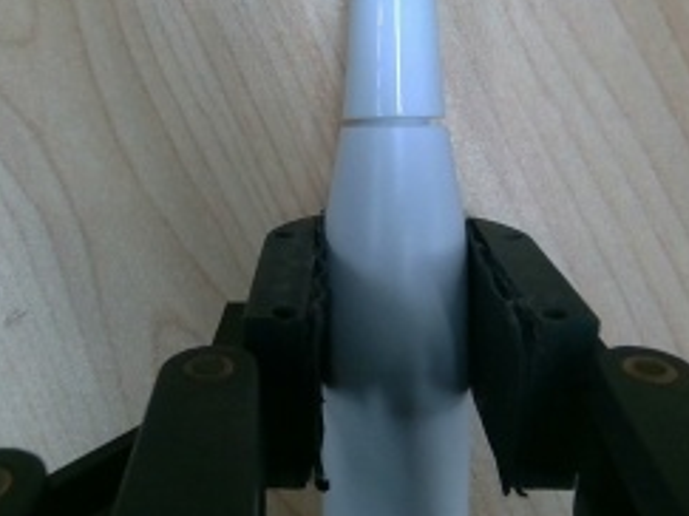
Measure how far the white tapered handle near x=389, y=60 and the point at x=438, y=384 are from each other. Report lengths in centimeters.
Answer: approx 4.4cm
16cm: is the white tapered handle near x=389, y=60 farther than that from the camera?
Answer: No
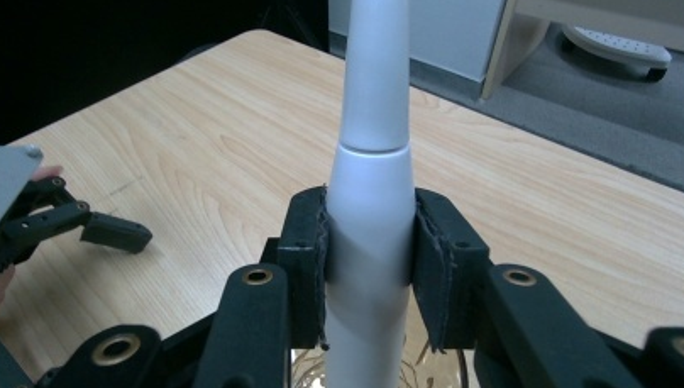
Measure how far the white handle near x=369, y=212 and the point at x=12, y=58 are from each other. Report lengths in centimeters.
Answer: approx 136.5cm
20cm: is the white handle near x=369, y=212 farther than that from the camera?
Answer: No
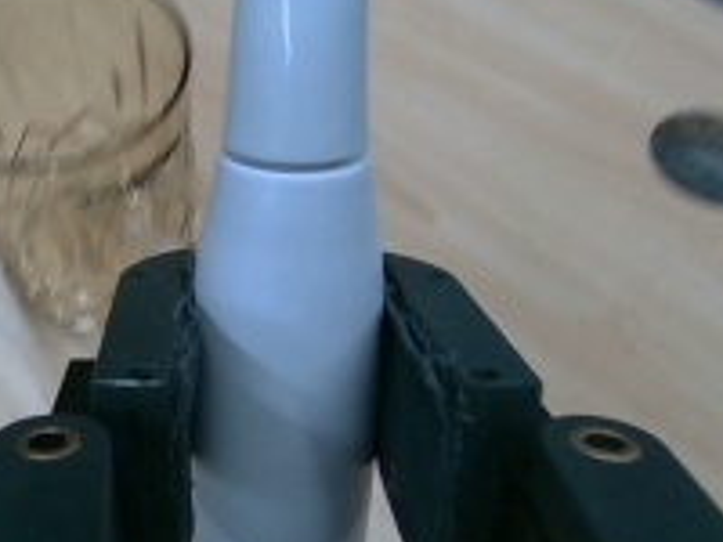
Measure how far the point at x=110, y=258 and the electric toothbrush near x=283, y=283 are from each other. Report lengths in centimeters.
Answer: approx 15.9cm
10cm: is the point at x=619, y=464 farther than that from the camera?
Answer: No
